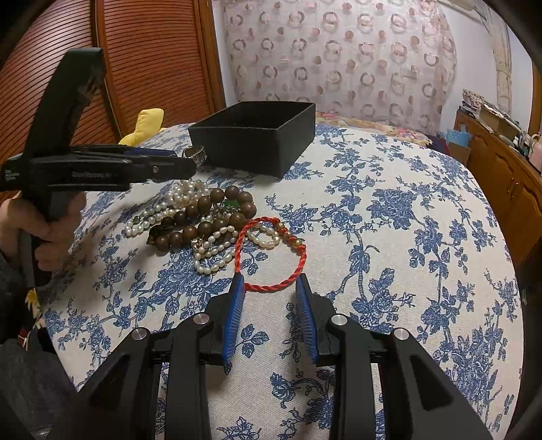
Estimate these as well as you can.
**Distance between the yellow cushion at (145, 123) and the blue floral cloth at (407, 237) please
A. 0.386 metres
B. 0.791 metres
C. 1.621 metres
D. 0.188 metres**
B

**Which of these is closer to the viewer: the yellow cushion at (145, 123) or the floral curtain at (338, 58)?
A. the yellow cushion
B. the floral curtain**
A

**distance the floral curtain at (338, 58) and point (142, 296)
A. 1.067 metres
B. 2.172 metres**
B

